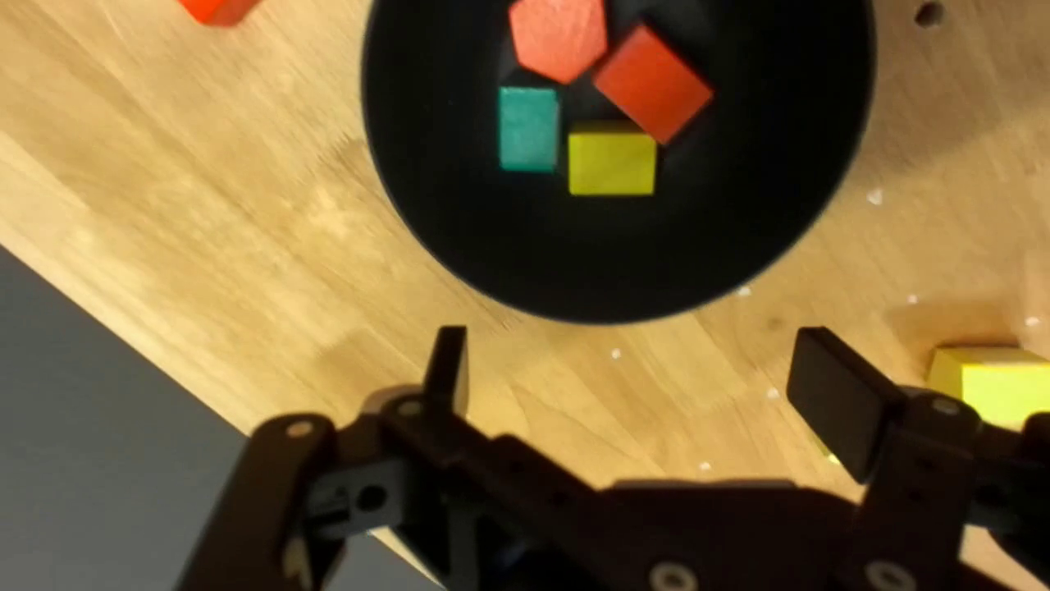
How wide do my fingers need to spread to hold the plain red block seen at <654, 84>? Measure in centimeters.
Just about 3.8 centimeters.
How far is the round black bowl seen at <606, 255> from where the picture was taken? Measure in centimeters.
Estimated at 27.7 centimeters.
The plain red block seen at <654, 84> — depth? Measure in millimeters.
The plain red block seen at <654, 84> sits about 221 millimeters away.
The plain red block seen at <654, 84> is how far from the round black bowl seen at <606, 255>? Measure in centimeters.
About 8.2 centimeters apart.
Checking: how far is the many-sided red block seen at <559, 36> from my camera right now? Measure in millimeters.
Looks like 226 millimeters.
